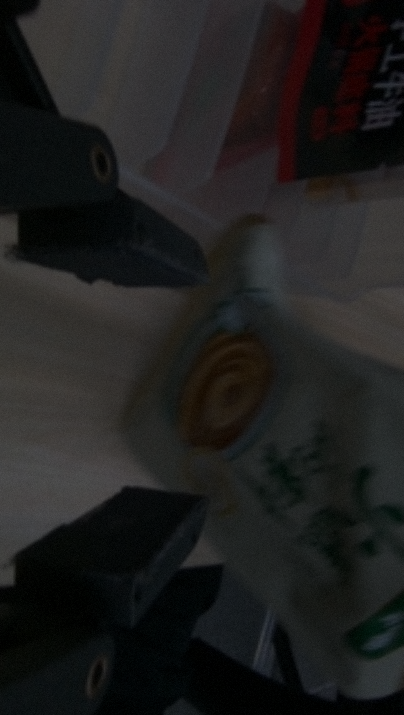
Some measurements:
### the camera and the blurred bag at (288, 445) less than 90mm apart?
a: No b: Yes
a: No

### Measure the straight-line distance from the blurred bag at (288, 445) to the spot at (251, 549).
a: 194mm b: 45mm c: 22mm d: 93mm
b: 45mm

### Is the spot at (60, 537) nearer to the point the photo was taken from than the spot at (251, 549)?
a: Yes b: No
a: Yes

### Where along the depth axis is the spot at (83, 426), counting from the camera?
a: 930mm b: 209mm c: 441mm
b: 209mm

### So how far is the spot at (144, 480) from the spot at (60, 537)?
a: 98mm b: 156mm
b: 156mm

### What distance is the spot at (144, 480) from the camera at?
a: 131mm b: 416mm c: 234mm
c: 234mm

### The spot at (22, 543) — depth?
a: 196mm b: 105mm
a: 196mm

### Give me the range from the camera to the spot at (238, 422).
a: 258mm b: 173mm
b: 173mm

